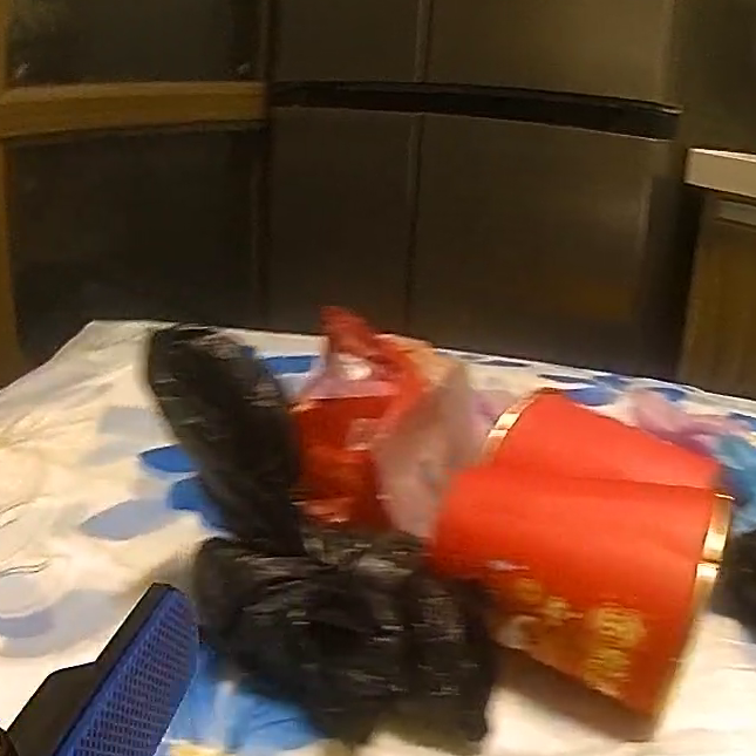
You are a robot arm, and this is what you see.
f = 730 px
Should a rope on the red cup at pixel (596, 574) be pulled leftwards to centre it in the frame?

yes

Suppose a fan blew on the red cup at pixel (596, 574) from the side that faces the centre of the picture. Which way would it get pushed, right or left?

right

